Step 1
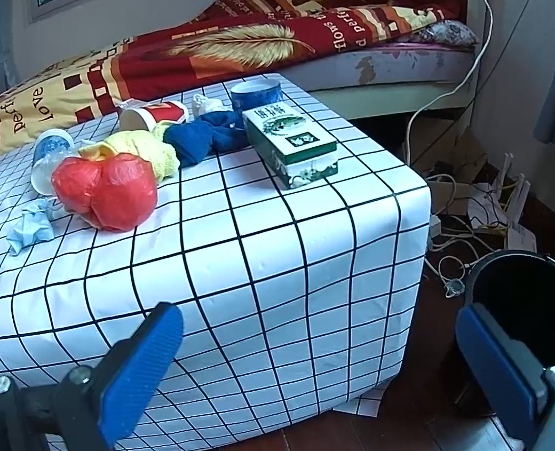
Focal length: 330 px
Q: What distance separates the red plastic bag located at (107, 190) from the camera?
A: 26.0 centimetres
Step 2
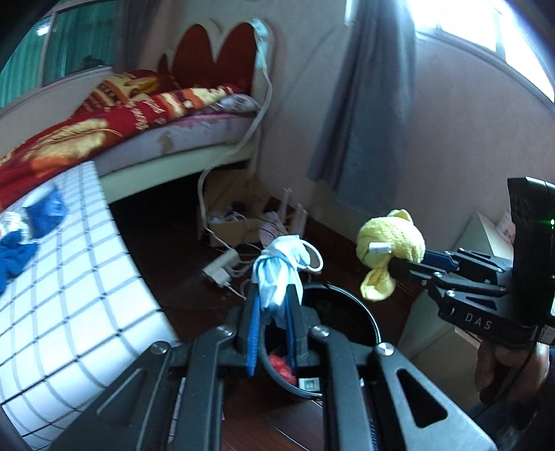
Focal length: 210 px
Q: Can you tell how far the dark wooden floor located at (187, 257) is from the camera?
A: 76.9 centimetres
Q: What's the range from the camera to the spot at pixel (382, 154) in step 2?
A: 46.2 centimetres
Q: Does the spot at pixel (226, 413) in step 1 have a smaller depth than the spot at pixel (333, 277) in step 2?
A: Yes
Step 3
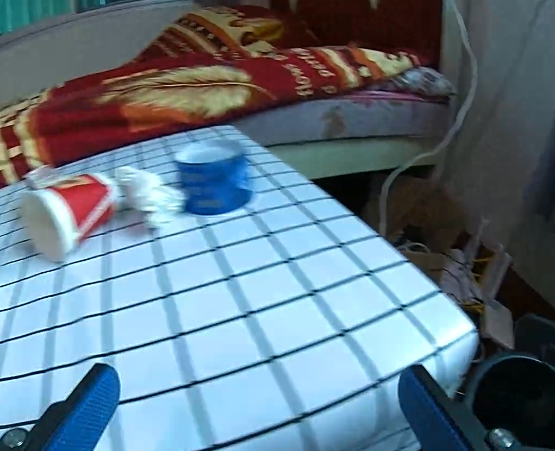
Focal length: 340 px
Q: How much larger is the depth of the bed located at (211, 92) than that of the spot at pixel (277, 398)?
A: 44.8 centimetres
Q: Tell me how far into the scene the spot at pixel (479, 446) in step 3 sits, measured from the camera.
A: 5.8 centimetres
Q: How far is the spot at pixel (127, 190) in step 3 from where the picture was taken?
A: 29.6 centimetres
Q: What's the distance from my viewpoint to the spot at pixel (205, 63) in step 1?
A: 65.4 centimetres
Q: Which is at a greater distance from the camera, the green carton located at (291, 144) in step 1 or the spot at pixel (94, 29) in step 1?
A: The spot at pixel (94, 29) in step 1
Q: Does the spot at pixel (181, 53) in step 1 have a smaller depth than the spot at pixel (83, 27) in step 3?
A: Yes
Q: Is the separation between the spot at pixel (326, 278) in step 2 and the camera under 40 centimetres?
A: No
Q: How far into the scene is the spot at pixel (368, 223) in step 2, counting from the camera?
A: 16.8 centimetres
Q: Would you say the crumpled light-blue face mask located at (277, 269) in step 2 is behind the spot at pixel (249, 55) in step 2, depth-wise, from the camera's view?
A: No
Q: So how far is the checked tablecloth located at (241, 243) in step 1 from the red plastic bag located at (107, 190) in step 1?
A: 13.0 centimetres
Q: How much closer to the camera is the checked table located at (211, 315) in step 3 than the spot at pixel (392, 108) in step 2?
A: 18.8 centimetres
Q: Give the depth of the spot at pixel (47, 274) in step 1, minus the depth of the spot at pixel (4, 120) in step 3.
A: -25.2 centimetres
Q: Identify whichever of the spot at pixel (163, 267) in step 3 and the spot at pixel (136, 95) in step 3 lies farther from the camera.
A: The spot at pixel (136, 95) in step 3
